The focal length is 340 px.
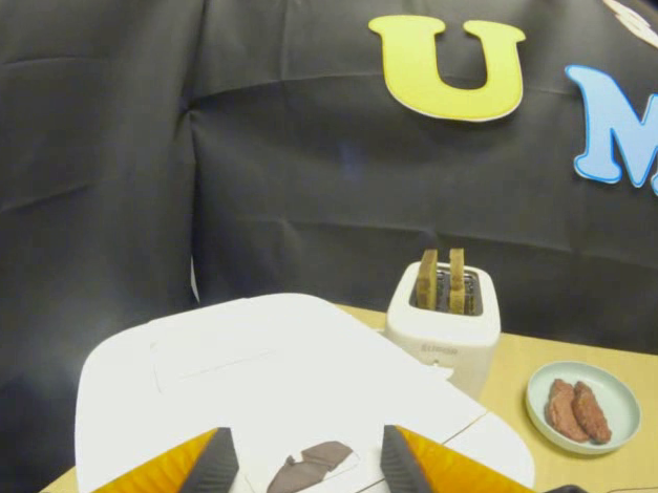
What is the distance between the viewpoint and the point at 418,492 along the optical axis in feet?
0.263

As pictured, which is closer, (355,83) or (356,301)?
(355,83)

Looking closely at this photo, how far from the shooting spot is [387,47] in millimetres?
635

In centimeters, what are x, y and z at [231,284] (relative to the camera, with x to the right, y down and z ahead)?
(-28.5, 12.3, 94.1)

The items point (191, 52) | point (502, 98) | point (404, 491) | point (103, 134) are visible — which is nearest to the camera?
point (404, 491)

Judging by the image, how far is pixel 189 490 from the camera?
0.076 meters

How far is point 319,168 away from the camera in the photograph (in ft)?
2.520

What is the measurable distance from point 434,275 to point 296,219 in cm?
45.1

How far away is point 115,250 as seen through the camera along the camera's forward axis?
0.716 m

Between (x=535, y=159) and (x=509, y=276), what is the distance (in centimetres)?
29.3

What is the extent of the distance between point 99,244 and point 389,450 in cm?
80.8

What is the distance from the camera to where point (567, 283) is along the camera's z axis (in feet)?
1.983

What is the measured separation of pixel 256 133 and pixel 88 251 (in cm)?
52.9

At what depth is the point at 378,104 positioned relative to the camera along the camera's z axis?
2.247 ft

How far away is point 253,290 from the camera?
0.915 meters

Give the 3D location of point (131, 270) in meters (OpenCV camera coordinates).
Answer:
(-0.509, 0.054, 0.759)

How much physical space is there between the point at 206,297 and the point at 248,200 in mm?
388

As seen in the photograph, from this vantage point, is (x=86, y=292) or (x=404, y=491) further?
(x=86, y=292)

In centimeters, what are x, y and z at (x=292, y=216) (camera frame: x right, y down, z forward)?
(-8.9, -8.5, 82.1)

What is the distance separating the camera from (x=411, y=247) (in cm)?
73.2

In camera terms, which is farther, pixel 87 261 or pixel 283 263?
pixel 283 263

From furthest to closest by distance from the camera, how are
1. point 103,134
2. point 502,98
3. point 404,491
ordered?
point 103,134, point 502,98, point 404,491

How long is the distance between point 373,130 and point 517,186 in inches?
13.24
